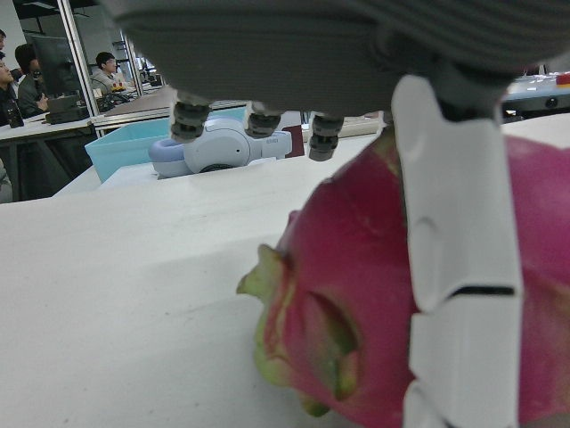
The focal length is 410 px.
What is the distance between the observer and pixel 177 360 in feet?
0.672

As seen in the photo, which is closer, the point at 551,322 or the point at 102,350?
the point at 551,322

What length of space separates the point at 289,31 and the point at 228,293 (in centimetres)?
19.9

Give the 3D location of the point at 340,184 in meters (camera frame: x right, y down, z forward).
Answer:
(0.016, -0.008, 0.120)

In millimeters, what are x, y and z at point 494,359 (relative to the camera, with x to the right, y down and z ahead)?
(35, 25, 70)

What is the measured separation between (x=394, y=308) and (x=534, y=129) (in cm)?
50.7

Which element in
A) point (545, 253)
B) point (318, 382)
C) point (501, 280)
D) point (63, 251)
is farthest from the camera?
point (63, 251)

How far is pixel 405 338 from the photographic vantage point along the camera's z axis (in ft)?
0.333

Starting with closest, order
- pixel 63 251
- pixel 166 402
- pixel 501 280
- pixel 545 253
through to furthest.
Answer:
pixel 501 280 < pixel 545 253 < pixel 166 402 < pixel 63 251

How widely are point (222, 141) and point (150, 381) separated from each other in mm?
368

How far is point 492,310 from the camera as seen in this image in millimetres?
70

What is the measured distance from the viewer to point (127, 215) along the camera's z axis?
0.417 metres

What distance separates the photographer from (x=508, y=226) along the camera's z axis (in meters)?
0.070

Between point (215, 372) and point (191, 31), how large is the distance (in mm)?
159

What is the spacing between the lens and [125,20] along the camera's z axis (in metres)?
0.079

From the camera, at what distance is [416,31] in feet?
0.215

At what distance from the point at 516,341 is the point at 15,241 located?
0.436m

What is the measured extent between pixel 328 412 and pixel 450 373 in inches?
4.10

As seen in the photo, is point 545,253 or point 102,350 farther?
point 102,350

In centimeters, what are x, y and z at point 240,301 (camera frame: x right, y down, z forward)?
(-2.7, 5.3, 24.5)

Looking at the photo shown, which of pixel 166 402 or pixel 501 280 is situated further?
pixel 166 402

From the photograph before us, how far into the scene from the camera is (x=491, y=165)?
0.071 metres

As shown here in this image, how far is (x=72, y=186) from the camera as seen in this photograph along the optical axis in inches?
34.44
